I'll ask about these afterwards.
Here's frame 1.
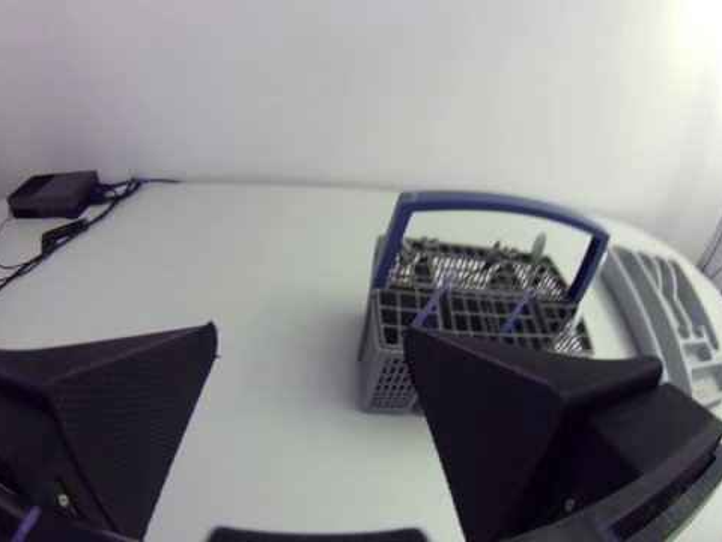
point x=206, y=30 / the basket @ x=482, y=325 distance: 61.7 cm
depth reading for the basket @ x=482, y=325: 28.7 cm
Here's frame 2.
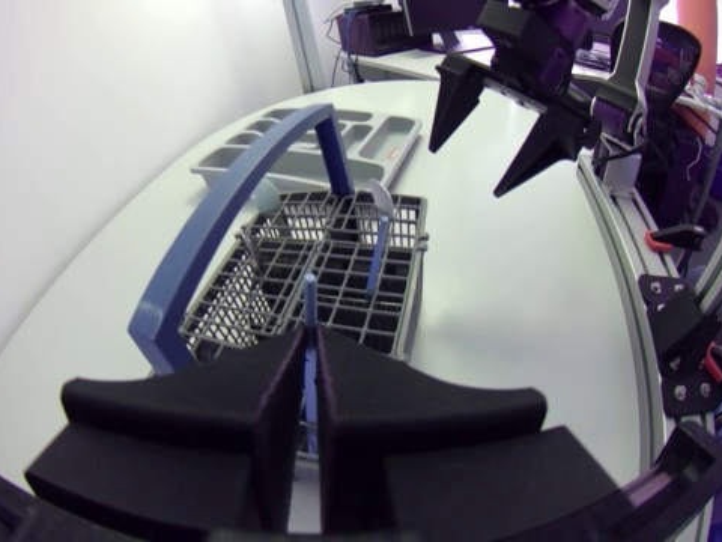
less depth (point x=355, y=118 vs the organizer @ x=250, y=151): the organizer @ x=250, y=151
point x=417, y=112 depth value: 72.6 cm
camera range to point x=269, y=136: 17.1 cm
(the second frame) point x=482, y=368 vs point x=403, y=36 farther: point x=403, y=36
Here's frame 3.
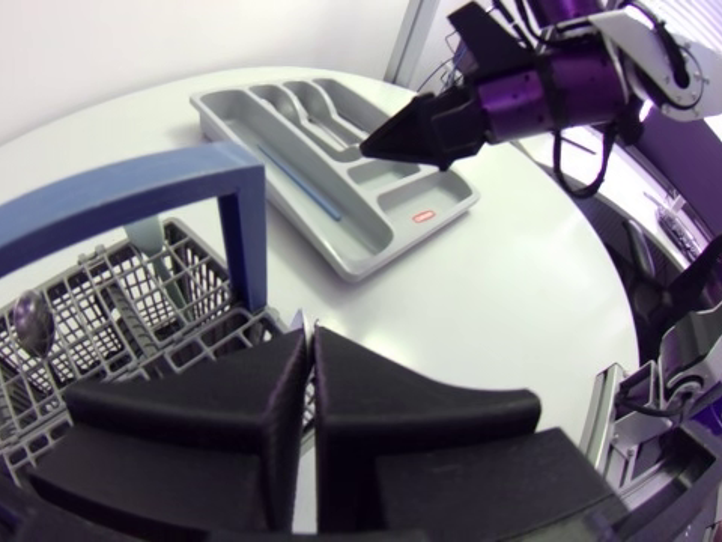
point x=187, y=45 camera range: 50.7 cm
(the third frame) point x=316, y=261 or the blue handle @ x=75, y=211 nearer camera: the blue handle @ x=75, y=211
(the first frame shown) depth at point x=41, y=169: 56.0 cm
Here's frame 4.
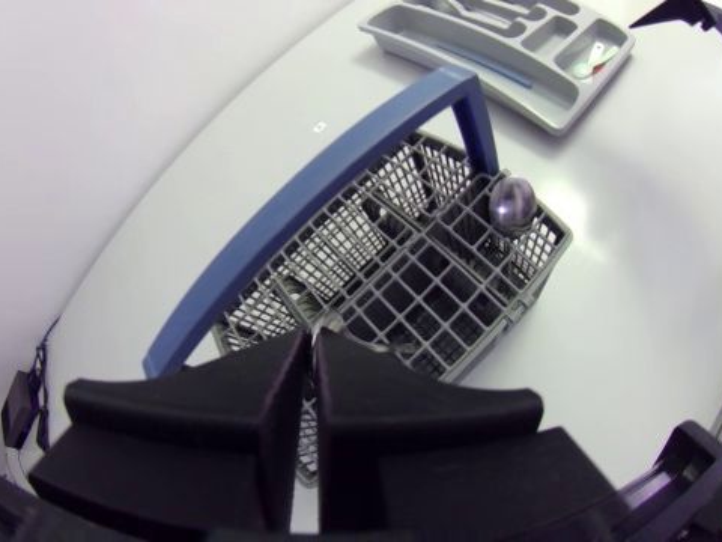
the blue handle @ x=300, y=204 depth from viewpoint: 12.1 cm
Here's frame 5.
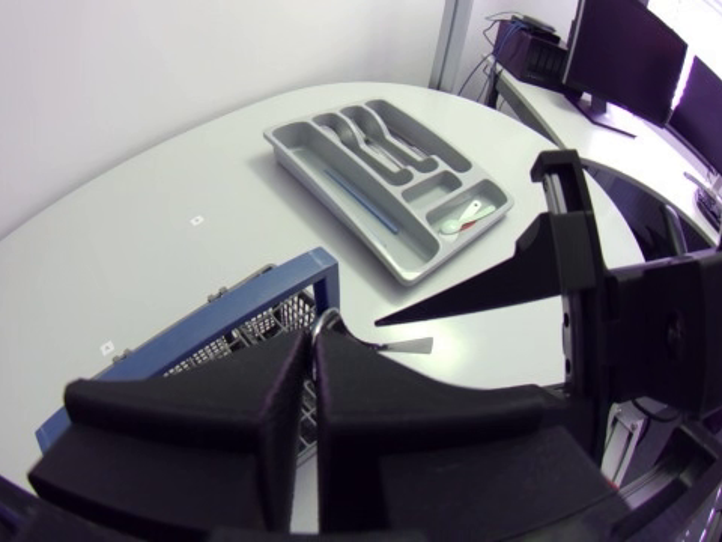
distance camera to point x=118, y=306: 36.4 cm
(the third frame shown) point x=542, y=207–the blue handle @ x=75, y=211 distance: 69.9 cm
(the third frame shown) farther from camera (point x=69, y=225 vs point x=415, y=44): point x=415, y=44
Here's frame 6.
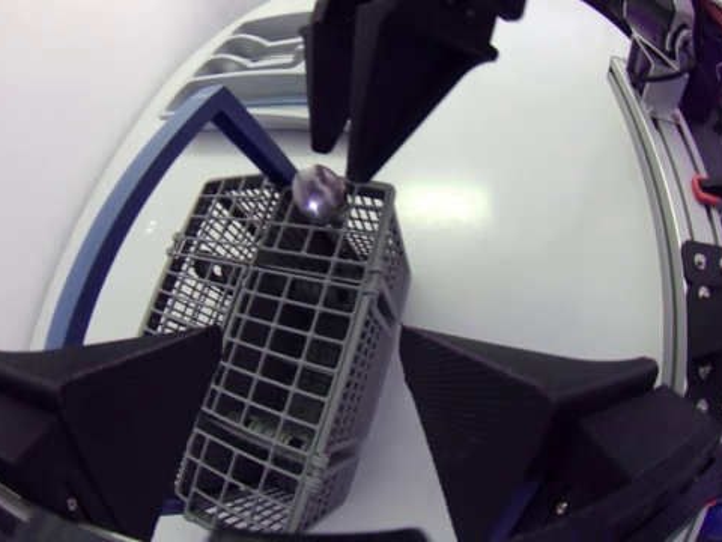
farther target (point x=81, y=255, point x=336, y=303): point x=336, y=303
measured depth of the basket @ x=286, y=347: 18.0 cm
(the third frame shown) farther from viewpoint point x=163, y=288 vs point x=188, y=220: point x=188, y=220
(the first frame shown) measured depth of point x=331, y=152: 63.6 cm
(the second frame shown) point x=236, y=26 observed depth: 84.4 cm
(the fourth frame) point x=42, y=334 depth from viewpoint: 55.2 cm
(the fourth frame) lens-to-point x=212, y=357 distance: 36.9 cm
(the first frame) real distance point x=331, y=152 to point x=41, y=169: 76.7 cm
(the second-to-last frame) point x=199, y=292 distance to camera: 39.9 cm
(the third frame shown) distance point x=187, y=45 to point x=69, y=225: 69.0 cm
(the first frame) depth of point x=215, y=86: 52.0 cm
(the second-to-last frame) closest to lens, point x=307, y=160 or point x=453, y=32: point x=307, y=160
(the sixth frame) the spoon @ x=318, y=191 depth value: 18.0 cm
